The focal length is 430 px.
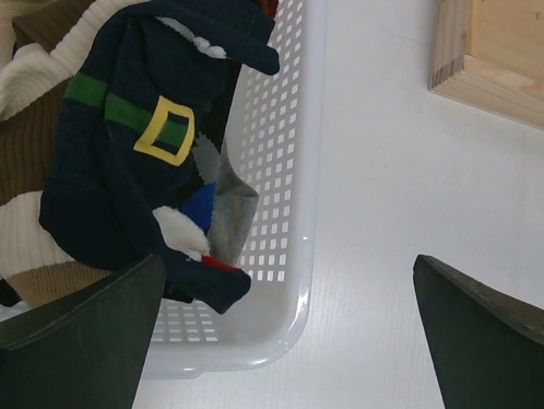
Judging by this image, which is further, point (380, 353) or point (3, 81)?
point (380, 353)

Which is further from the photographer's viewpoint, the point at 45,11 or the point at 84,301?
the point at 45,11

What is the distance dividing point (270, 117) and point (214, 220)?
8.4cm

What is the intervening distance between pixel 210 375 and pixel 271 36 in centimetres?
26.5

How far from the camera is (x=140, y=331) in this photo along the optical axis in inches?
5.09

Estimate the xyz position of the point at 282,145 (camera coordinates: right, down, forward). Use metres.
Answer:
(0.007, -0.039, 0.288)

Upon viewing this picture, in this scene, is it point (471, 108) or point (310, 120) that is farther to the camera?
point (471, 108)

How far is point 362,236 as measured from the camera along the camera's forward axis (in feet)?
1.267

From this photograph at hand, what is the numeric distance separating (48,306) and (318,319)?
28.9 cm

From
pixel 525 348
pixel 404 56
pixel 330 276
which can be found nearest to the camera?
pixel 525 348

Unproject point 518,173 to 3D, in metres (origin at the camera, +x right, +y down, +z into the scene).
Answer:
(0.266, -0.034, 0.449)

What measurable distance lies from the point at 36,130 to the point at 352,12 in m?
0.303

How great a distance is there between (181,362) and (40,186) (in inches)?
5.09

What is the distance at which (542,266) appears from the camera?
0.440 m

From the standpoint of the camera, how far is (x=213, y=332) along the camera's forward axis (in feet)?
0.843

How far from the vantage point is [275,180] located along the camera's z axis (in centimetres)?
28.9

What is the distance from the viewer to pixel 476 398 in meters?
0.097

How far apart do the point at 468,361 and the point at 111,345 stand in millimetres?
89

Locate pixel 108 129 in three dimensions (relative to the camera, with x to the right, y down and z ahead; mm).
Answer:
(-90, -41, 241)

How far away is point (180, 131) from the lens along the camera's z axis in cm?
26.8

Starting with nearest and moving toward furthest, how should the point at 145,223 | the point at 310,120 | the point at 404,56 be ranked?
1. the point at 145,223
2. the point at 310,120
3. the point at 404,56

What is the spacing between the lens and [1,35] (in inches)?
11.71

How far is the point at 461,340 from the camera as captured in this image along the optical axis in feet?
0.347
